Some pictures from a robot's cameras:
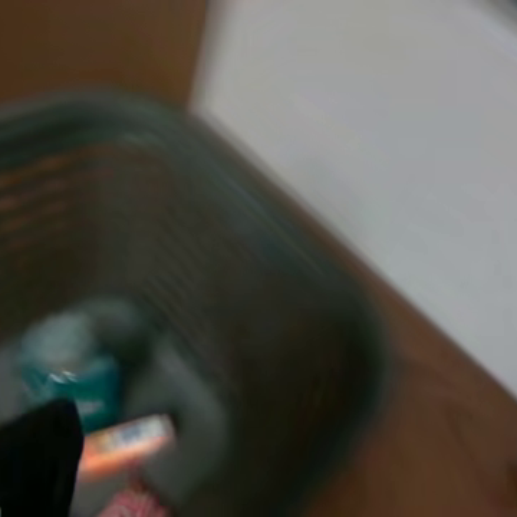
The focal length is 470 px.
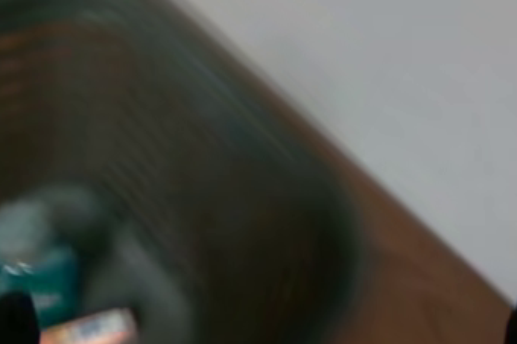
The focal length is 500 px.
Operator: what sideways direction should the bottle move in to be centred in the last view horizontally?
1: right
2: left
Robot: 1
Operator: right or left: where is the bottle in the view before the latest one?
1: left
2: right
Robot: 1
